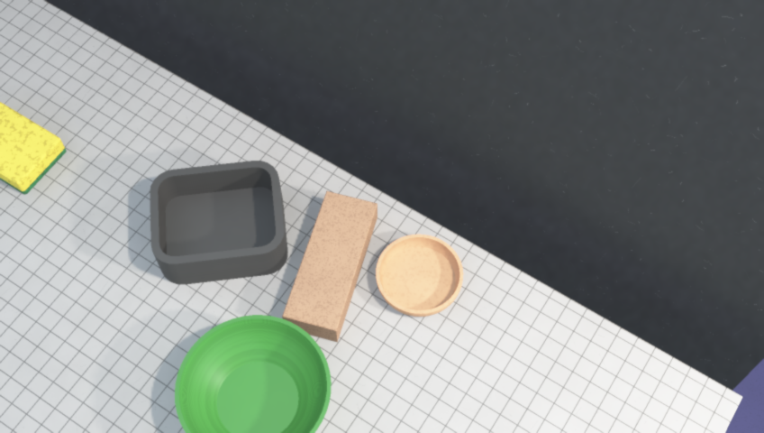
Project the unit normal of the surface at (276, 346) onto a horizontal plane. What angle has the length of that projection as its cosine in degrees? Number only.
41
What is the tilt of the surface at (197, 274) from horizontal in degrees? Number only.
90
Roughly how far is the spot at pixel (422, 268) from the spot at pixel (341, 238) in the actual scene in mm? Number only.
82
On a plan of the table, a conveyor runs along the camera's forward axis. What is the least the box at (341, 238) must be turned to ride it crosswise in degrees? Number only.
74
